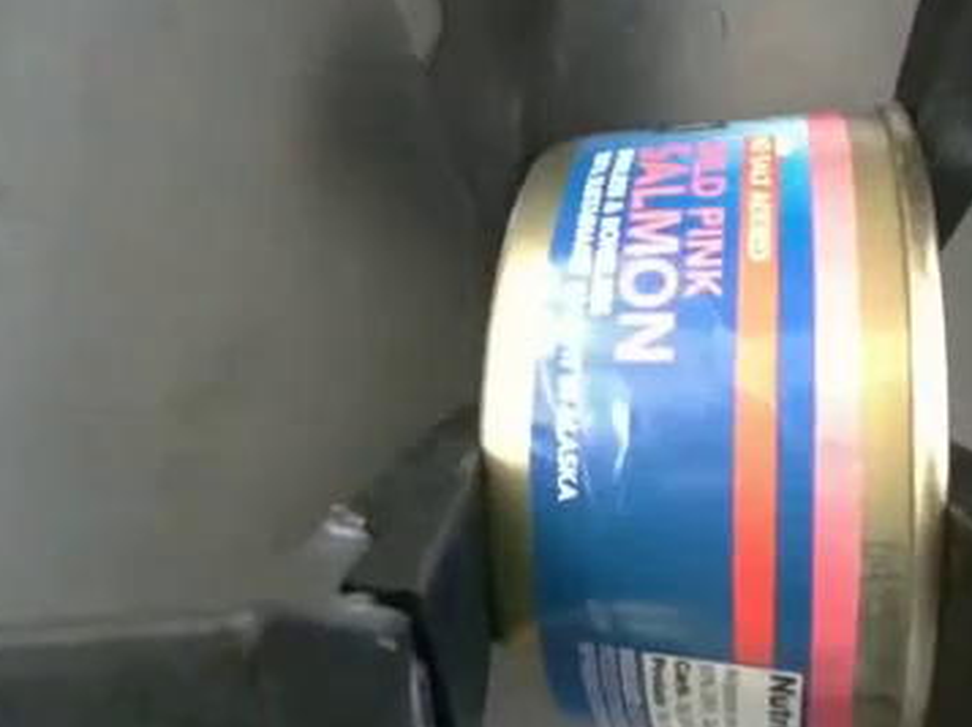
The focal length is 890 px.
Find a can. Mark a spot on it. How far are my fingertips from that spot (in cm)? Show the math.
Where the fingertips would meet: at (672, 457), depth ≈ 10.9 cm
Can: at (714, 382), depth ≈ 8.4 cm
Forward = object depth - fingertip depth = 8.4 - 10.9 = -2.5 cm
Right of the fingertips ≈ 0.2 cm
Down from the fingertips ≈ -1.1 cm
Straight-line distance = √(forward² + right² + down²) = √((-2.5)² + 0.2² + (-1.1)²) = 2.7 cm
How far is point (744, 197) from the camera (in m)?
0.093
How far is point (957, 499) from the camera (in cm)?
8.1
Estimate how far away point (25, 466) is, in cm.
17.4
